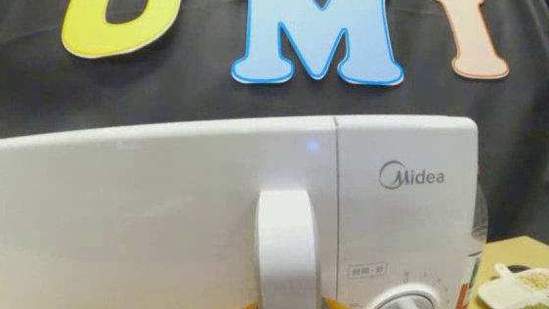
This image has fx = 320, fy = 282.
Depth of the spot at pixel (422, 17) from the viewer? It's roughly 61.8 centimeters from the lens.
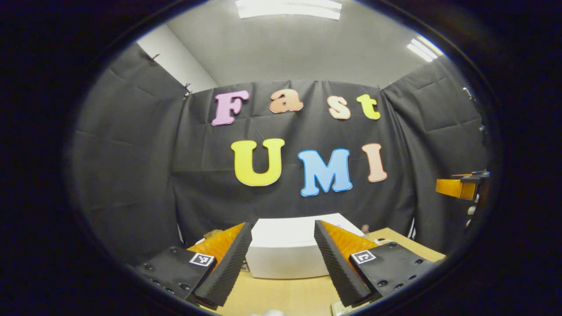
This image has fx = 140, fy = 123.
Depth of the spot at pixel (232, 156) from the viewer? It's roughly 87.2 centimeters from the lens.
